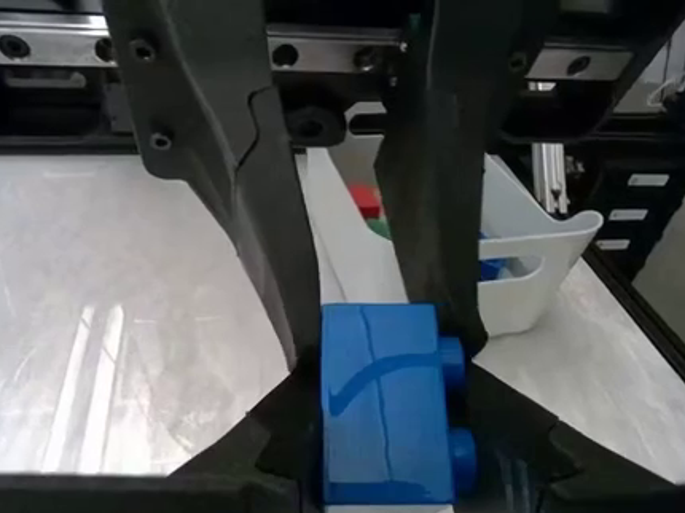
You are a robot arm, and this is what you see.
What's the depth of the small blue block at 387,461 in this frame? (in millimetres) Reply in plain English.
77 millimetres.

To pick up the small blue block at 387,461, how wide is it across? (in millimetres) Reply in plain English.
The small blue block at 387,461: about 19 millimetres.

How long would the small blue block at 387,461 be if I held it up to a ruler? (in millimetres) Reply in plain English.
It comes to about 32 millimetres.

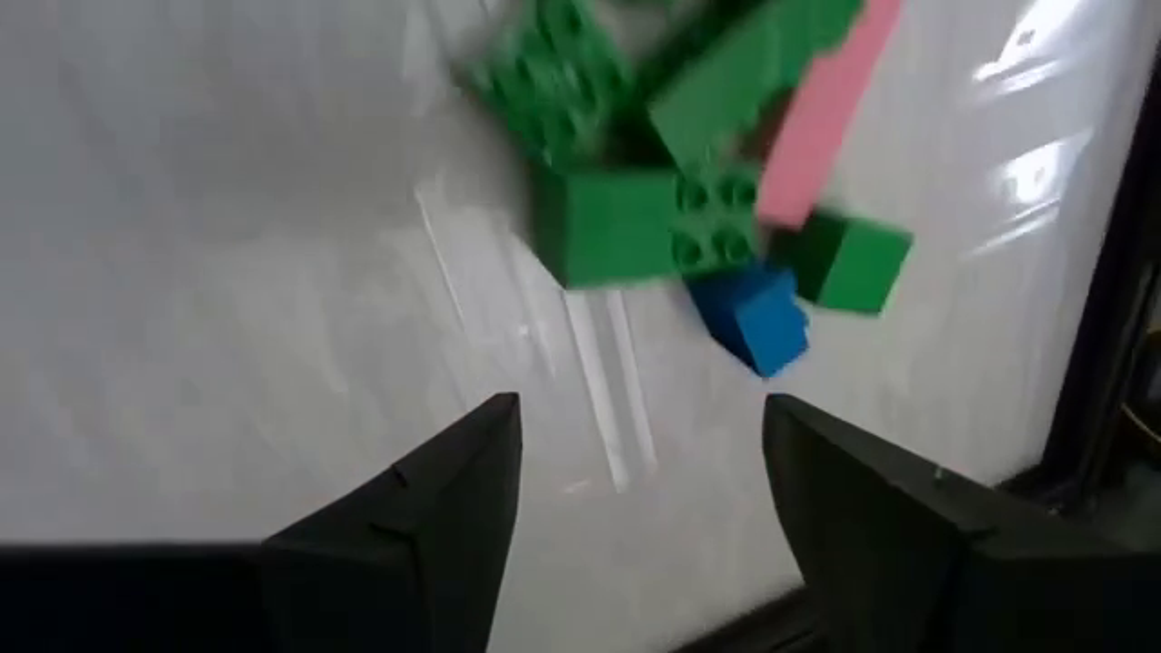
What's the depth of the small blue block at 744,298 in this frame? (in millimetres) Reply in plain English.
180 millimetres.

To pick up the plain-faced green block at 844,254, how wide is it across? (in millimetres) Reply in plain English.
The plain-faced green block at 844,254: about 29 millimetres.

How long would the plain-faced green block at 844,254 be if I held it up to a ruler? (in millimetres) Reply in plain English.
It comes to about 41 millimetres.

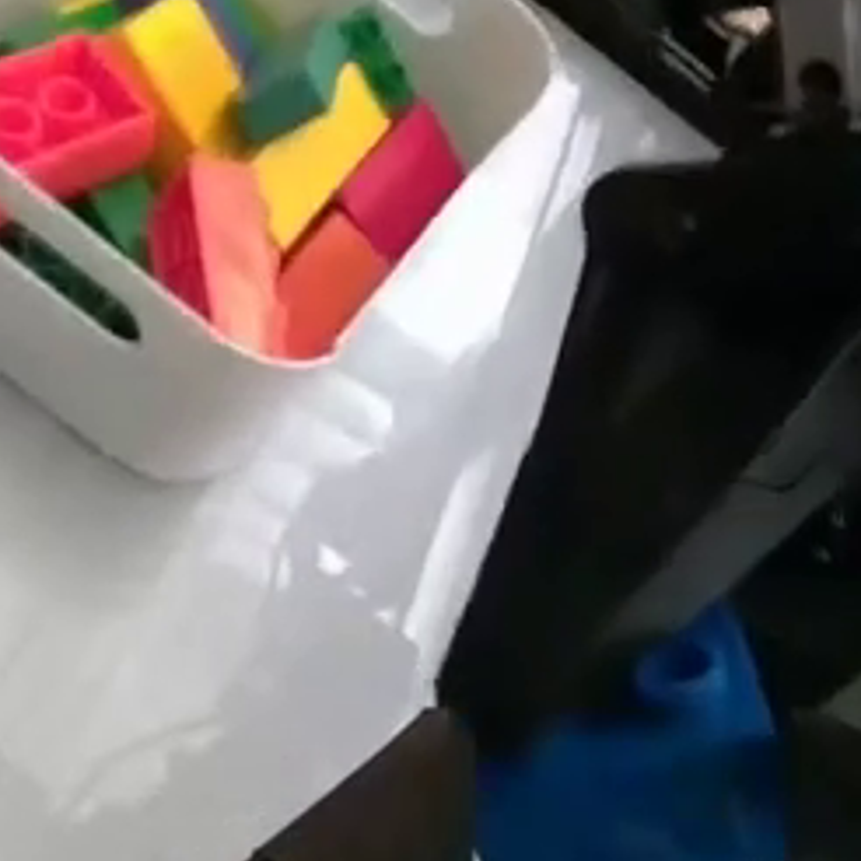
What's the depth of the pink block at 400,190 in this frame? (in millimetres) Reply in plain English.
369 millimetres.

To pick up the pink block at 400,190, how wide is it across? (in millimetres) Reply in plain English.
The pink block at 400,190: about 30 millimetres.

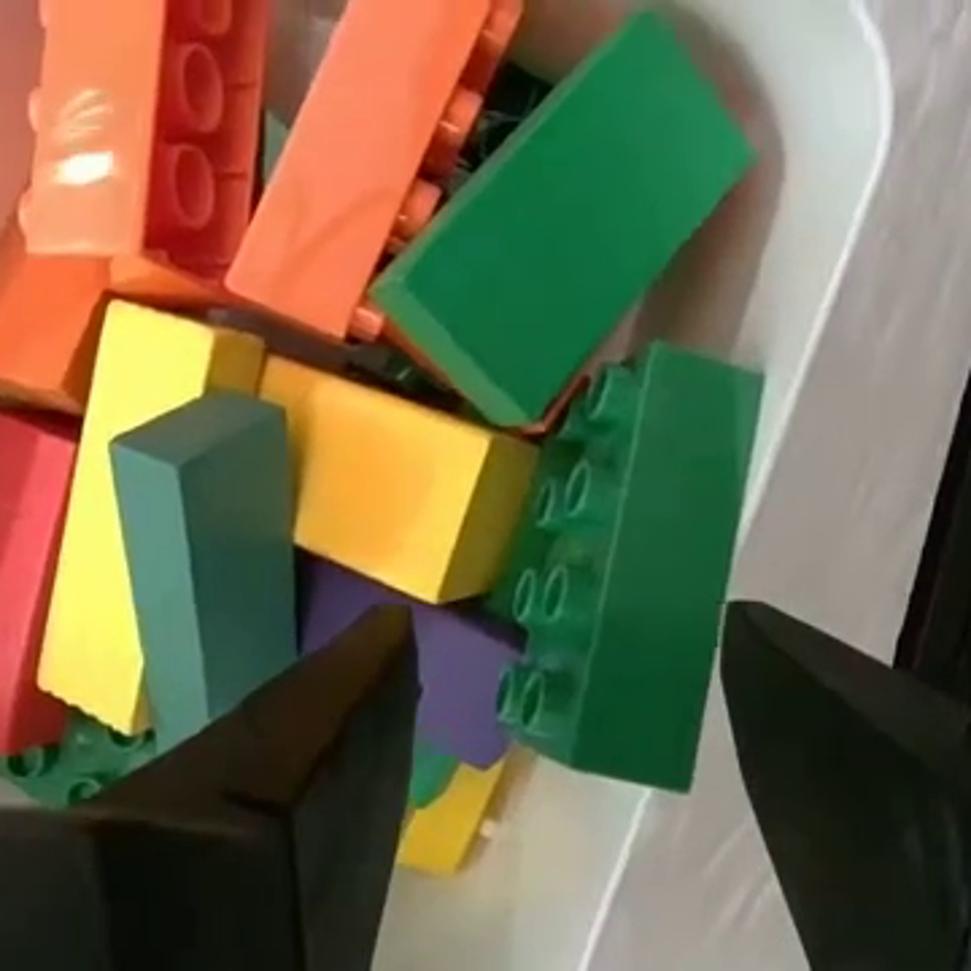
What's the depth of the purple block at 467,645 in this frame? (in millimetres) Reply in plain English.
155 millimetres.

To pick up the long green block at 508,287, how wide is it across? (in millimetres) Reply in plain English.
The long green block at 508,287: about 31 millimetres.

